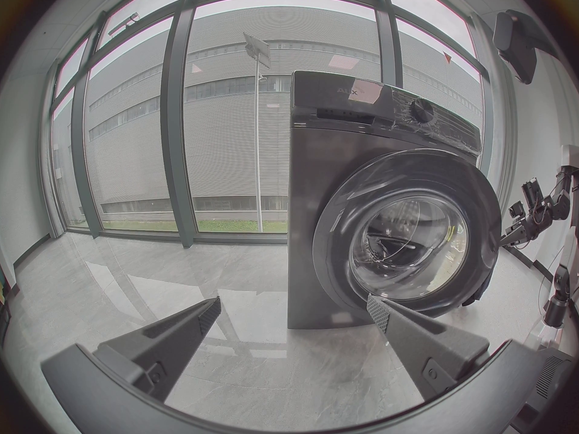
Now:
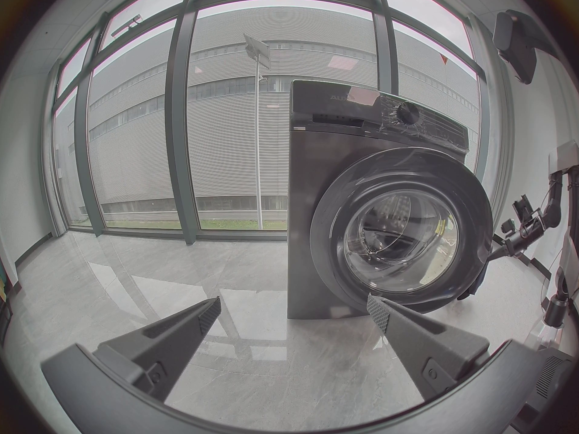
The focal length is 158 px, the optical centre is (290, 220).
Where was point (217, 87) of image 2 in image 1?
[215, 85]
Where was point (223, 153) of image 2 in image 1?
[221, 153]
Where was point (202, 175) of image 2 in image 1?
[203, 175]
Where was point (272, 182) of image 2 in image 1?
[272, 182]
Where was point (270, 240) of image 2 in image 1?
[270, 244]
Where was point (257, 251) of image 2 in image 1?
[256, 255]
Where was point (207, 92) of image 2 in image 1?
[206, 92]
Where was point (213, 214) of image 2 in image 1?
[212, 214]
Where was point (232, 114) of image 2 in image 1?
[230, 113]
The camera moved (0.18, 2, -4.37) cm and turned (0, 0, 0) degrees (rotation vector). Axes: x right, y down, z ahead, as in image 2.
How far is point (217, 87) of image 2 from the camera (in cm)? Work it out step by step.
Match in image 1: (215, 85)
Lens distortion: too large to triangulate
Estimated depth ≈ 82.1 cm
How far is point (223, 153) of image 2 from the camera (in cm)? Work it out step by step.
Match in image 1: (221, 153)
Lens distortion: too large to triangulate
Estimated depth ≈ 102.0 cm
